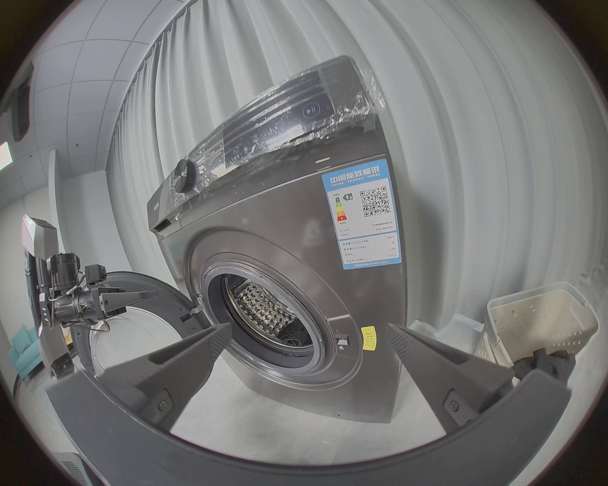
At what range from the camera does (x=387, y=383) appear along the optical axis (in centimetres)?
23.7

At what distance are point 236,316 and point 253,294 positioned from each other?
0.210m

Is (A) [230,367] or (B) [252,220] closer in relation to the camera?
(B) [252,220]

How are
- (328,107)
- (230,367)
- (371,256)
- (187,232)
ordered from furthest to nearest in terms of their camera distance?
(230,367), (187,232), (371,256), (328,107)

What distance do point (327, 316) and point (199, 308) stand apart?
377 millimetres

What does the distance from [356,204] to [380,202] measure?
0.024 meters

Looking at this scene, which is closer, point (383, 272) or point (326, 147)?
point (326, 147)

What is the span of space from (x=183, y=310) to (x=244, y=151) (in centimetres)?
42.5

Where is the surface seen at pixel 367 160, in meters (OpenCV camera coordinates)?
(0.061, -0.079, 0.143)

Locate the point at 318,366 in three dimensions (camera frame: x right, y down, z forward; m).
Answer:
(0.029, 0.260, 0.292)

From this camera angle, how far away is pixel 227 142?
0.189 meters

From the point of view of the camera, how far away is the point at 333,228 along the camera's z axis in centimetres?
18.0

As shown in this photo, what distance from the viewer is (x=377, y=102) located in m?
0.126

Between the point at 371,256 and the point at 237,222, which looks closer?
the point at 371,256

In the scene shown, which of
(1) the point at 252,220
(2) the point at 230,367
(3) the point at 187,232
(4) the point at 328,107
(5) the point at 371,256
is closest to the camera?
(4) the point at 328,107

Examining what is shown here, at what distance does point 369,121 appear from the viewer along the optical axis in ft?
0.409

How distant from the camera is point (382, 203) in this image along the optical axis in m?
0.152

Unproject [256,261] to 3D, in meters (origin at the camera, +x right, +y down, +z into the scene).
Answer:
(-0.078, 0.031, 0.260)

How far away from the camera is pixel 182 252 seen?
1.095 feet

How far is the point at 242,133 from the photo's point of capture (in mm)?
177

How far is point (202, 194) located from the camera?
0.232 m

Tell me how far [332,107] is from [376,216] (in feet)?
0.386

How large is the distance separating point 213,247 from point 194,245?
0.215ft
